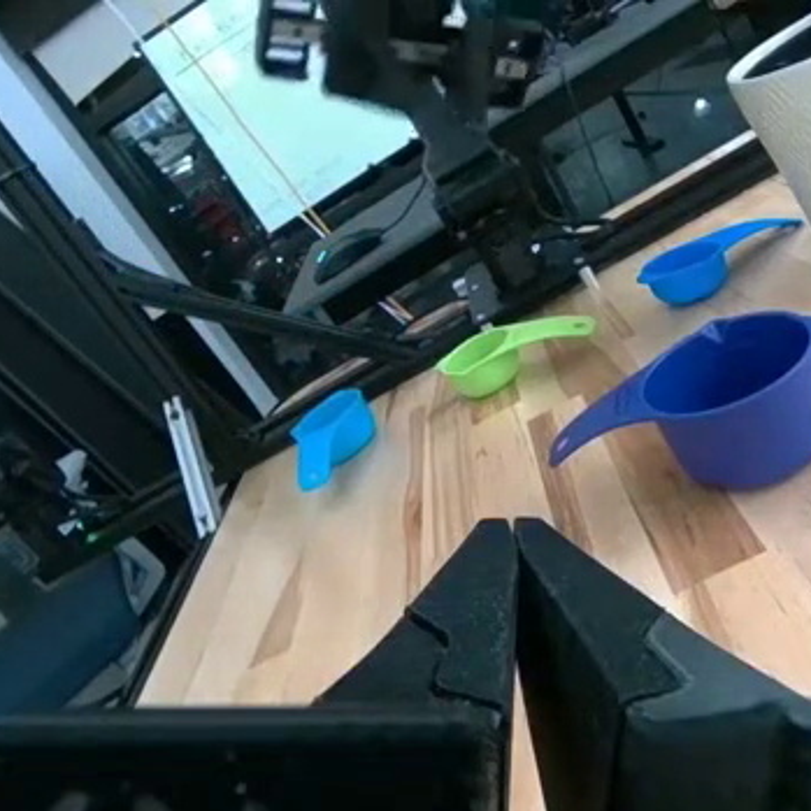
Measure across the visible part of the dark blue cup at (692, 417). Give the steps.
Real span ≈ 7.2 cm
Opposite edges: (692, 335), (692, 477)
Apparent span = 477 - 335 = 142 px
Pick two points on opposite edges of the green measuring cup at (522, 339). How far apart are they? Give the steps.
Real span ≈ 10.3 cm
Opposite edges: (452, 383), (561, 316)
Apparent span = √((561 - 452)² + (383 - 316)²) = 128 px
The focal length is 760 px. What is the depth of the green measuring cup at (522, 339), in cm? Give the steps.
Depth = focal length × real span / apparent span = 760 × 10.3 / 128 = 61.2 cm
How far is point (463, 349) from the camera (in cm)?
65.7
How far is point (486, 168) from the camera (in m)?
0.68
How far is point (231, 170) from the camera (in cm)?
329.7
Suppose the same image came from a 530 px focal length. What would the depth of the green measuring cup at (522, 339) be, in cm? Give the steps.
Depth = focal length × real span / apparent span = 530 × 10.3 / 128 = 42.6 cm
